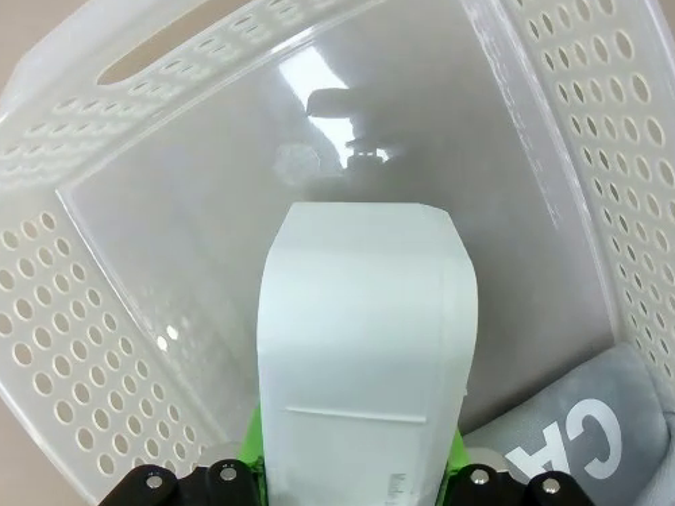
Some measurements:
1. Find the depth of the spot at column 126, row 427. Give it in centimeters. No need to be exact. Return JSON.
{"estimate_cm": 17}
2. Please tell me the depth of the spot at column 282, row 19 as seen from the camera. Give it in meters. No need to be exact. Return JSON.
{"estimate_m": 0.15}
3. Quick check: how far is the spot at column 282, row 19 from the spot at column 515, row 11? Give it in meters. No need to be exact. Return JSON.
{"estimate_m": 0.08}
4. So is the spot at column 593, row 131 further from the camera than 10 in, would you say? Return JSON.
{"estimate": false}
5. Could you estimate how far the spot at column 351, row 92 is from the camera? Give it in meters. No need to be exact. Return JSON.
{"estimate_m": 0.17}
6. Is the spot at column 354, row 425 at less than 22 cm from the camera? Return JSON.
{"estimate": true}
